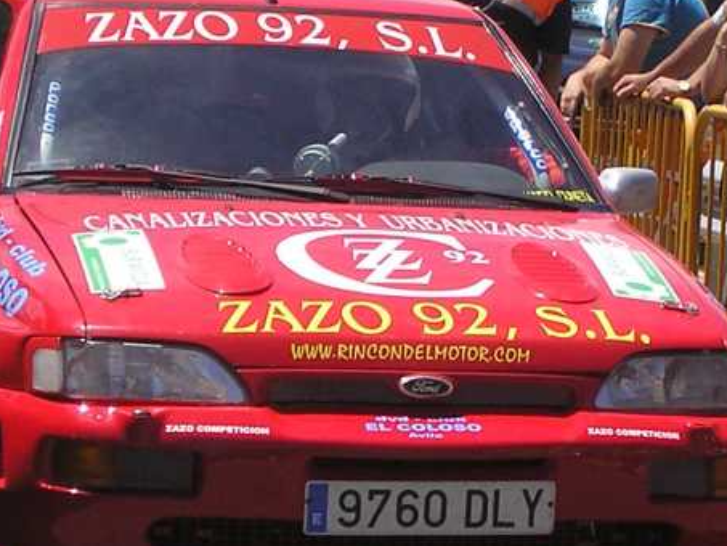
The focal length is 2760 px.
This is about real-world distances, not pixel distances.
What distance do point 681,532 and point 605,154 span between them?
4.78m

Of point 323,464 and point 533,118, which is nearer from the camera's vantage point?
point 323,464

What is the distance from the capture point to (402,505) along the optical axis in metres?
6.47

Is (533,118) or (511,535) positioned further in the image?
(533,118)

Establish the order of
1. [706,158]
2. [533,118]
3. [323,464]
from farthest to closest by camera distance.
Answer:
[706,158]
[533,118]
[323,464]

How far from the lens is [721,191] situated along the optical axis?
10.2m

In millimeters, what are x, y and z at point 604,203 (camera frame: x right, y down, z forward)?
(670, -194, 7675)

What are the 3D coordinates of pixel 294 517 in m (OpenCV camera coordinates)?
(-0.16, 0.57, 6.44)

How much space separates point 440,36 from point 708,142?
102 inches

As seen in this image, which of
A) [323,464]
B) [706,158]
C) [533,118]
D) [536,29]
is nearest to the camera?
[323,464]

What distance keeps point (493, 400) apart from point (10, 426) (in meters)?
1.13

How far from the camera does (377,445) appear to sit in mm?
6422

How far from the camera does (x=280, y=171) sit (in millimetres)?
7437

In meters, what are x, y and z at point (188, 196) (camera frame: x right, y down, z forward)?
(-0.45, -0.20, 7.24)

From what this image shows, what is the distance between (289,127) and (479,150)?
536 millimetres

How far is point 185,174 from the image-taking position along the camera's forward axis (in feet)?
24.1

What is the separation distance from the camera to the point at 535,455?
6509 mm

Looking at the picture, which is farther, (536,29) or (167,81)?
(536,29)

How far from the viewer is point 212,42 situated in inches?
303

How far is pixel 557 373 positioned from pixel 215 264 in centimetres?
88

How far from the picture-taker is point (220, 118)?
752cm

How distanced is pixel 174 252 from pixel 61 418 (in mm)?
571

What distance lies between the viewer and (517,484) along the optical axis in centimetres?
652
